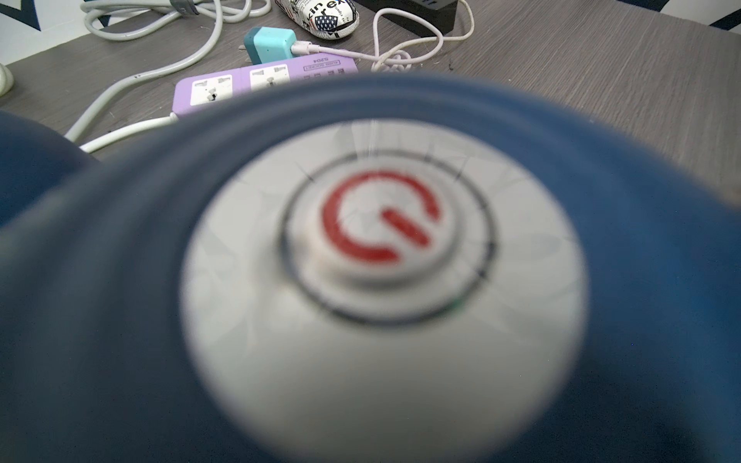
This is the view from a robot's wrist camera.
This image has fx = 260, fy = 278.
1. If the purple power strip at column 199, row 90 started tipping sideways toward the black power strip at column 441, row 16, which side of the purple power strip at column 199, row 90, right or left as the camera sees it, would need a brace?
Right
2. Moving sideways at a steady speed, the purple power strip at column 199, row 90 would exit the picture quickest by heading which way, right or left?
Left
